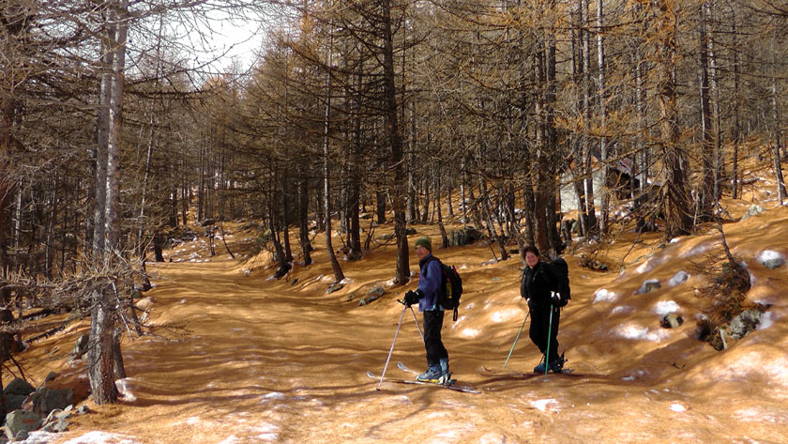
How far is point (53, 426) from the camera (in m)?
5.301
